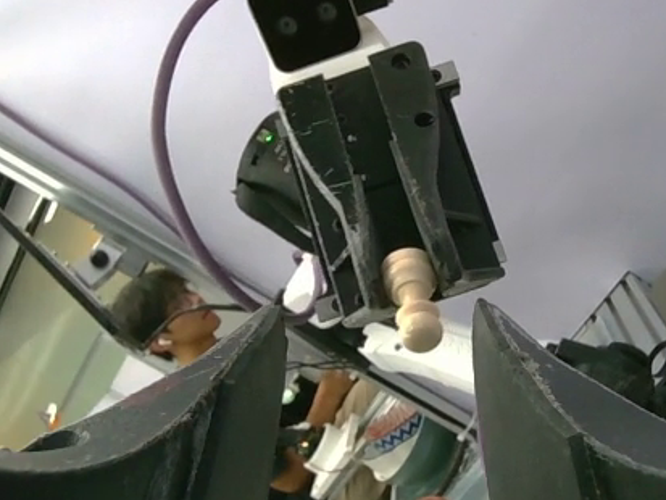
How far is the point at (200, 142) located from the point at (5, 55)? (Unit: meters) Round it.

0.26 m

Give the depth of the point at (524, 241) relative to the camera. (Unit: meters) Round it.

0.78 m

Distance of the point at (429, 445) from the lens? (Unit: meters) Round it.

0.93 m

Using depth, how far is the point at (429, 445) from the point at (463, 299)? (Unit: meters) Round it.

0.25 m

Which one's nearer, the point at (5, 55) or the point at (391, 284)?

the point at (391, 284)

